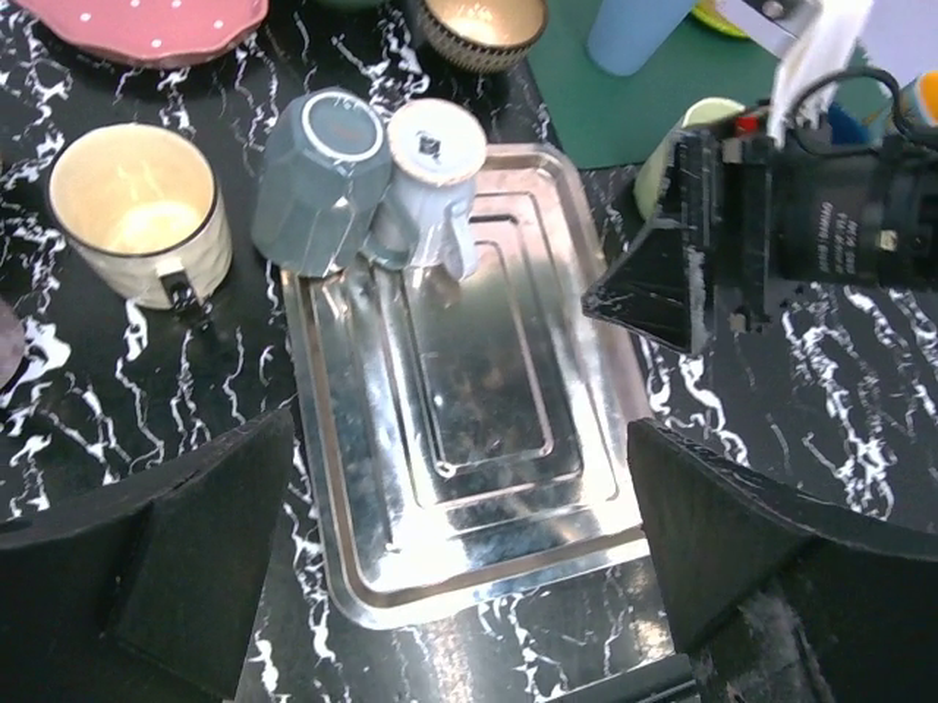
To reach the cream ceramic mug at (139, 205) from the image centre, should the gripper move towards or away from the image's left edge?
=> towards
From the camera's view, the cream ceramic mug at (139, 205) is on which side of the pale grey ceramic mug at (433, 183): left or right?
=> left
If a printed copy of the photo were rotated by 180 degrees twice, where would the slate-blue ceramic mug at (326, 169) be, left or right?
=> left
